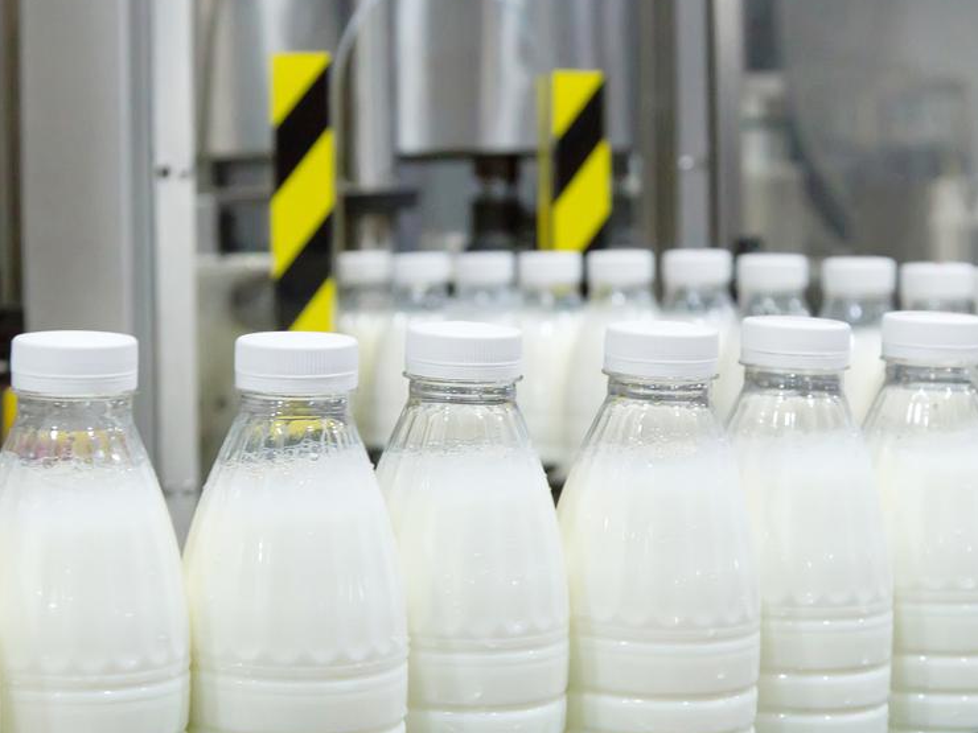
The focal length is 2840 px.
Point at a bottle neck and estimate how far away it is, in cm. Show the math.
Position in the image: (658, 390)
Opposite edges: (607, 384), (710, 392)
Span in pixels = sqrt((710 - 607)^2 + (392 - 384)^2) = 103 px
True span ≈ 3.8 cm
Depth = focal length * true span / span in pixels = 2840 * 3.8 / 103 = 104.8 cm
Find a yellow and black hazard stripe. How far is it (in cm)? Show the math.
Position in the image: (303, 189)
Opposite edges: (300, 53), (303, 329)
Span in pixels = sqrt((303 - 300)^2 + (329 - 53)^2) = 276 px
True span ≈ 18.5 cm
Depth = focal length * true span / span in pixels = 2840 * 18.5 / 276 = 190.4 cm
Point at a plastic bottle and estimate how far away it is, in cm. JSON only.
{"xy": [477, 565], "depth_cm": 100.2}
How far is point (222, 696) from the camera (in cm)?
97.2
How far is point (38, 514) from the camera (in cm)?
95.2
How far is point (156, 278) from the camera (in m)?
1.631
